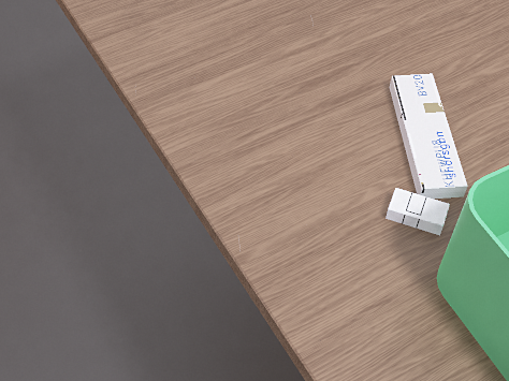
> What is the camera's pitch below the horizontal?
53°
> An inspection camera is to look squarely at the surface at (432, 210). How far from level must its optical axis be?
90°
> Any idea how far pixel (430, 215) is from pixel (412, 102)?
6.1 inches
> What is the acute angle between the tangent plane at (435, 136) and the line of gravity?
90°
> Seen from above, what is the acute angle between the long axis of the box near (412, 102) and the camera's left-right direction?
86°
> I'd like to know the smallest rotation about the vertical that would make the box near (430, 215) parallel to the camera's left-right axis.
22°
